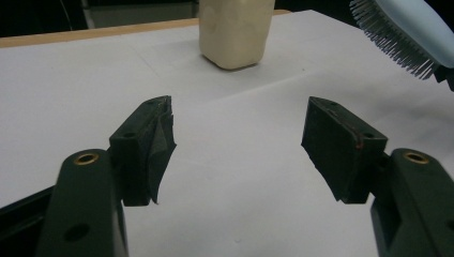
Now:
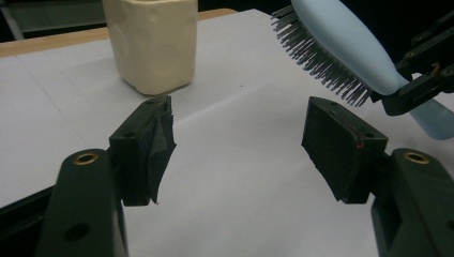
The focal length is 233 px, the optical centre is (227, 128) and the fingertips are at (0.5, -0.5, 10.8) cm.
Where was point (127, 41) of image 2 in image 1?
[217, 18]
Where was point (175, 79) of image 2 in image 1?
[248, 57]
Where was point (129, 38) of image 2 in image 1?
[219, 15]
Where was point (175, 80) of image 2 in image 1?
[248, 58]
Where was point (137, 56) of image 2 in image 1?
[223, 32]
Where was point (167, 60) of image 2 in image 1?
[246, 38]
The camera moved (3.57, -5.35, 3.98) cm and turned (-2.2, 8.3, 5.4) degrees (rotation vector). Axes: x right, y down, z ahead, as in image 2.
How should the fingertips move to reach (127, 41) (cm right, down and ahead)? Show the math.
In image 1: (217, 18)
Lens distortion: small
With the camera's turn undone = (217, 18) rotated by (2.2, -8.3, -5.4) degrees = (171, 8)
Shift in x = 171 - 127 = 44 px
Pixels from centre = 171 - 227 = -56 px
Depth = (focal length · move right - pixels from centre · move ahead) / shift = (233 · 3.57 - (-56) · 3.98) / 44 = (831.81 - (-222.88)) / 44 = 1054.69 / 44 = 24.0 cm
Right of the camera = (x - centre x) · depth / focal length = (127 - 227) · 24.0 / 233 = -10.3 cm
Down from the camera = (y - centre y) · depth / focal length = (41 - 128) · 24.0 / 233 = -9.0 cm
Offset = (right, down, depth) - fingertips = (-10.3, -9.0, 24.0) - (0.5, -0.5, 10.8) = (-10.8, -8.5, 13.2) cm
Is that point where the fingertips would close? no
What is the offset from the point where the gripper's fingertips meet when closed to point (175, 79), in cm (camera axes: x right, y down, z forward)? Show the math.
In image 1: (248, 57)
Lens distortion: small
With the camera's turn undone = (248, 57) rotated by (2.2, -8.3, -5.4) degrees = (207, 47)
Shift in x = 207 - 175 = 32 px
Pixels from centre = 207 - 227 = -20 px
Depth = (focal length · move right - pixels from centre · move ahead) / shift = (233 · 3.57 - (-20) · 3.98) / 32 = (831.81 - (-79.6)) / 32 = 911.41 / 32 = 28.5 cm
Right of the camera = (x - centre x) · depth / focal length = (175 - 227) · 28.5 / 233 = -6.4 cm
Down from the camera = (y - centre y) · depth / focal length = (79 - 128) · 28.5 / 233 = -6.0 cm
Offset = (right, down, depth) - fingertips = (-6.4, -6.0, 28.5) - (0.5, -0.5, 10.8) = (-6.9, -5.5, 17.7) cm
Is that point where the fingertips would close? no
